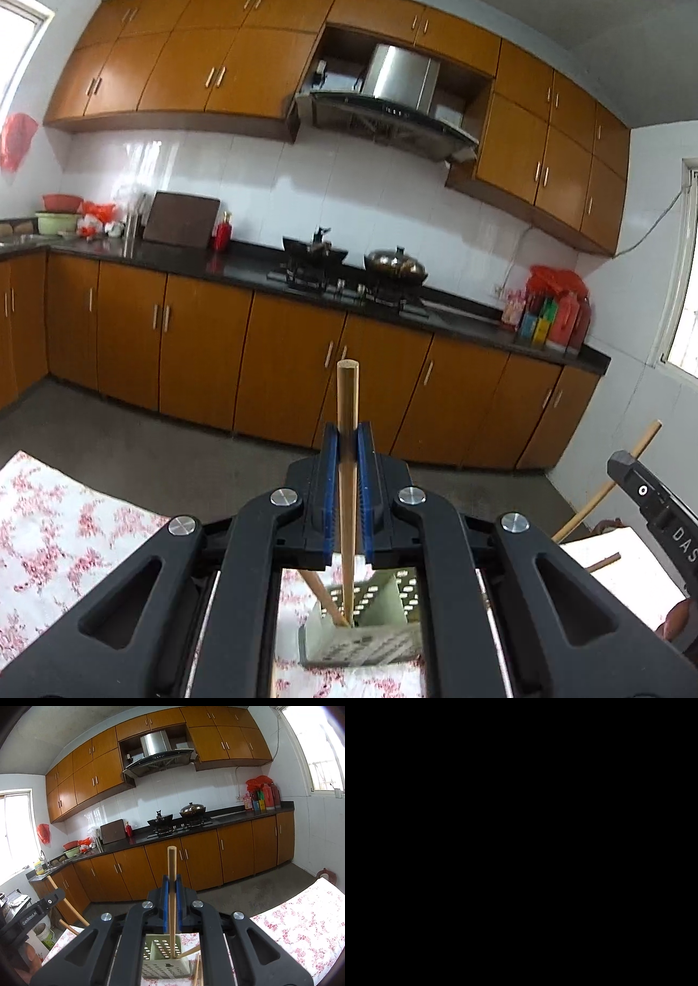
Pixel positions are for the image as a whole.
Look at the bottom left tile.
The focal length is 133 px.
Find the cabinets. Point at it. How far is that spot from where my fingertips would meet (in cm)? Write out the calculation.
Where the fingertips would meet: pixel (173, 883), depth ≈ 12.9 cm
Cabinets: pixel (200, 860), depth ≈ 133.2 cm
Ahead = object depth - fingertip depth = 133.2 - 12.9 = 120.3 cm
Right of the fingertips ≈ 29.0 cm
Down from the fingertips ≈ 11.3 cm
Distance = sqrt(ahead^2 + right^2 + down^2) = sqrt(120.3^2 + 29.0^2 + 11.3^2) = 124.3 cm
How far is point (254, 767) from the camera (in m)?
1.487
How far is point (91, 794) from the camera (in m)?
1.382
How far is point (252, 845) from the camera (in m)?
1.255
